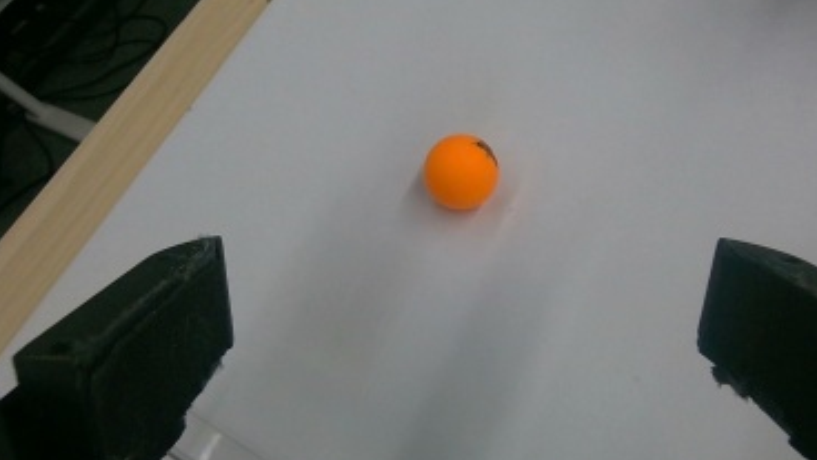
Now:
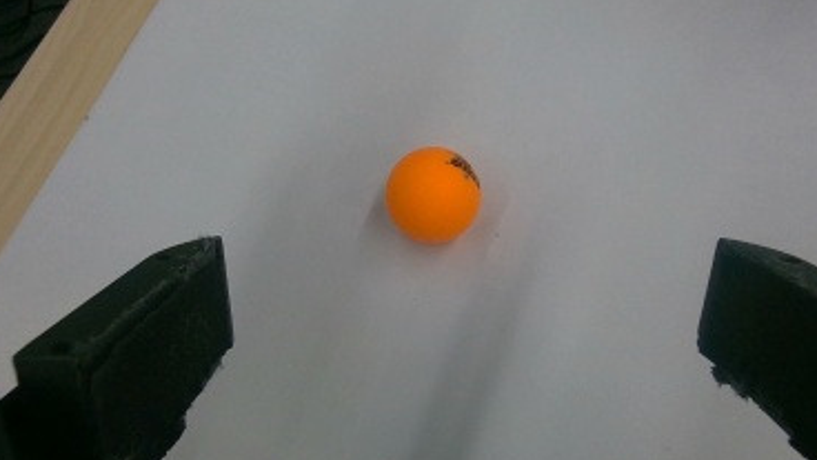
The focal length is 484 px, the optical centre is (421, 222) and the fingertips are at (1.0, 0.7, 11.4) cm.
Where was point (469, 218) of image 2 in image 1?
[488, 190]
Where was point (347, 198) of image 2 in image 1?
[391, 177]
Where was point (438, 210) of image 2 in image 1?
[464, 179]
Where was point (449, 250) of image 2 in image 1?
[469, 220]
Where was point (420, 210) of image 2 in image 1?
[450, 179]
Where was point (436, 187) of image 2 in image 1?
[463, 161]
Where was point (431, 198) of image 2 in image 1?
[459, 170]
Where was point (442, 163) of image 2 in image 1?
[469, 143]
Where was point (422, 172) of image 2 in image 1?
[453, 150]
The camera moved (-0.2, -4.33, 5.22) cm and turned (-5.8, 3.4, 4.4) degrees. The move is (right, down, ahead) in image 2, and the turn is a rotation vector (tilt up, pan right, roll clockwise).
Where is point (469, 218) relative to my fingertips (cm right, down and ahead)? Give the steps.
Match in image 1: (488, 190)
Lens distortion: small
With the camera's turn undone = (488, 190) rotated by (5.8, -3.4, -4.4) degrees = (455, 137)
Shift in y = 137 − 218 = -81 px
Pixels from centre = 137 − 222 = -85 px
Depth = (focal length × move down − pixels from centre × move ahead) / shift = (484 × (-4.33) − (-85) × 5.22) / (-81) = (-2095.72 − (-443.7)) / (-81) = -1652.02 / (-81) = 20.4 cm
Right of the camera = (x − centre x) × depth / focal length = (469 − 421) × 20.4 / 484 = 2.0 cm
Down from the camera = (y − centre y) × depth / focal length = (218 − 222) × 20.4 / 484 = -0.2 cm
Offset = (right, down, depth) − fingertips = (2.0, -0.2, 20.4) − (1.0, 0.7, 11.4) = (1.0, -0.9, 9.0) cm
Would closing now pinch that exact spot? no
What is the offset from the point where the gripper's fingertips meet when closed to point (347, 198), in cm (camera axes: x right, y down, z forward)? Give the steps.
Match in image 1: (391, 177)
Lens distortion: small
With the camera's turn undone = (391, 177) rotated by (5.8, -3.4, -4.4) degrees = (356, 130)
Shift in y = 130 − 198 = -68 px
Pixels from centre = 130 − 222 = -92 px
Depth = (focal length × move down − pixels from centre × move ahead) / shift = (484 × (-4.33) − (-92) × 5.22) / (-68) = (-2095.72 − (-480.24)) / (-68) = -1615.48 / (-68) = 23.8 cm
Right of the camera = (x − centre x) × depth / focal length = (347 − 421) × 23.8 / 484 = -3.6 cm
Down from the camera = (y − centre y) × depth / focal length = (198 − 222) × 23.8 / 484 = -1.2 cm
Offset = (right, down, depth) − fingertips = (-3.6, -1.2, 23.8) − (1.0, 0.7, 11.4) = (-4.6, -1.9, 12.4) cm
Would closing now pinch that exact spot? no
